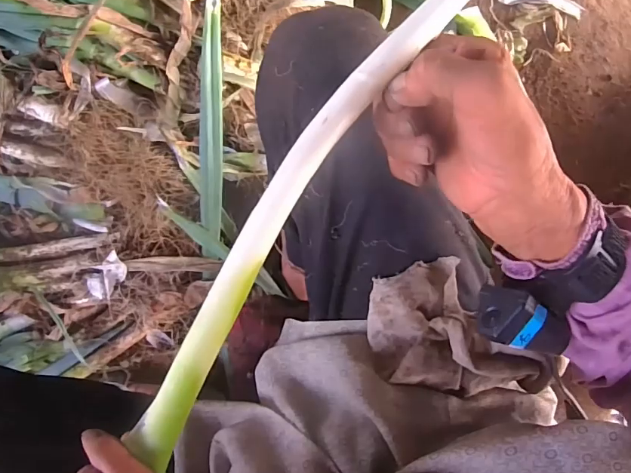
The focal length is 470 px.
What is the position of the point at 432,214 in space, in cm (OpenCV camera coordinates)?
(8.6, -1.6, 33.4)

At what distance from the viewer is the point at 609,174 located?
79.0cm

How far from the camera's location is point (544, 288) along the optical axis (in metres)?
0.238

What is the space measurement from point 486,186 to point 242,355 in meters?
0.341

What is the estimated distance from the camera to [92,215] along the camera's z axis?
66.8cm

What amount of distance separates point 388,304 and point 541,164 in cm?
17.3

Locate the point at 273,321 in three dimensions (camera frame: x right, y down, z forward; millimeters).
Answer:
(-45, 89, 478)

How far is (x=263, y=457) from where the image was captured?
0.323 m

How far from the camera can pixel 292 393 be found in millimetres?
369

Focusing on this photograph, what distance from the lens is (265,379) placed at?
16.02 inches

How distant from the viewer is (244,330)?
0.477 m

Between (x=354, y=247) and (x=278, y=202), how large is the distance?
0.159m

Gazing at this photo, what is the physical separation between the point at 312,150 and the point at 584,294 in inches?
6.66

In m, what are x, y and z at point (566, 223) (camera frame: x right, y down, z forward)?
(0.127, -0.004, 0.212)

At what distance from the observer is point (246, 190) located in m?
0.711

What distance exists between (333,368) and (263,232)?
172 mm

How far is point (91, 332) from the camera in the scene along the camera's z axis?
0.681 metres

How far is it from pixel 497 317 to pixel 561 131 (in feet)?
2.306
